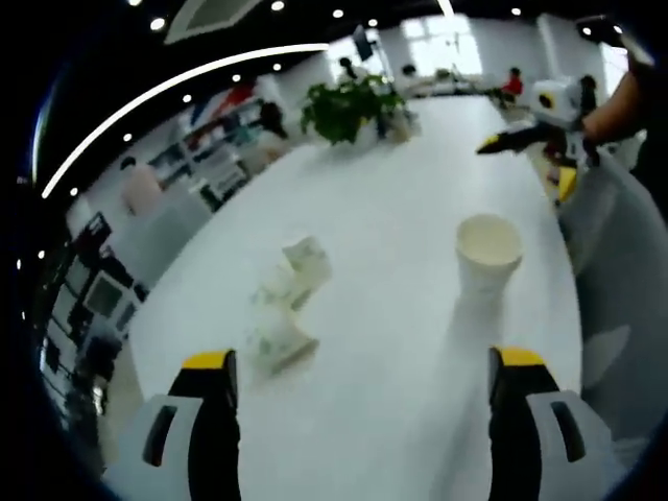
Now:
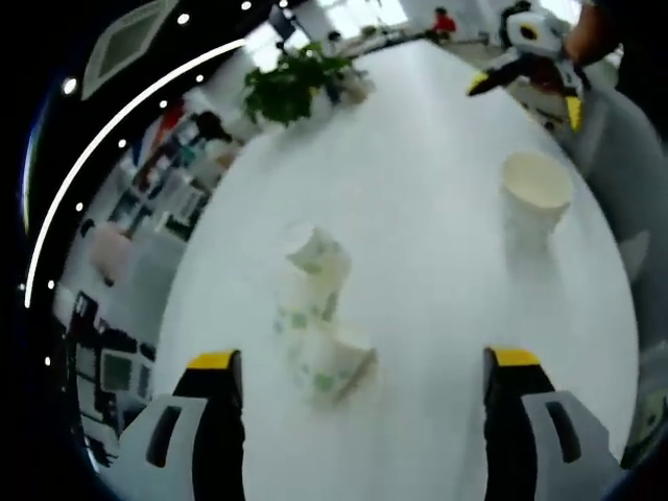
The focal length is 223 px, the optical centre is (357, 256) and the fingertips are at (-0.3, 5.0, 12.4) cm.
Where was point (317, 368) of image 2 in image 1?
[267, 334]
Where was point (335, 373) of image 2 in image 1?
[278, 342]
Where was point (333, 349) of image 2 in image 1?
[286, 328]
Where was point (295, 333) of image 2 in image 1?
[264, 308]
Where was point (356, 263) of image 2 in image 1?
[334, 274]
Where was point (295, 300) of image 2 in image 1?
[275, 284]
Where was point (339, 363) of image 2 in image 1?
[284, 336]
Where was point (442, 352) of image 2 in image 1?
[368, 363]
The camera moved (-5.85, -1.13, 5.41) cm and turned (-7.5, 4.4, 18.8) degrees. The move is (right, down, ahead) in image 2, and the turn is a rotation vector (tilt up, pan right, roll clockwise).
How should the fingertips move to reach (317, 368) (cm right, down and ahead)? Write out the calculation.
Same point in image 1: (267, 334)
Lens distortion: too large to triangulate
Depth by eye ≈ 18.9 cm
Right of the camera ≈ -3.7 cm
Down from the camera ≈ 10.6 cm
Offset = (right, down, depth) - fingertips = (-3.7, 10.6, 18.9) - (-0.3, 5.0, 12.4) = (-3.4, 5.6, 6.5) cm
Between the fingers? no
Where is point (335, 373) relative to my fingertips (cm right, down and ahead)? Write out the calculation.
Same point in image 1: (278, 342)
Lens distortion: too large to triangulate
Depth by eye ≈ 19.0 cm
Right of the camera ≈ -2.1 cm
Down from the camera ≈ 11.0 cm
Offset = (right, down, depth) - fingertips = (-2.1, 11.0, 19.0) - (-0.3, 5.0, 12.4) = (-1.8, 6.0, 6.6) cm
Between the fingers? no
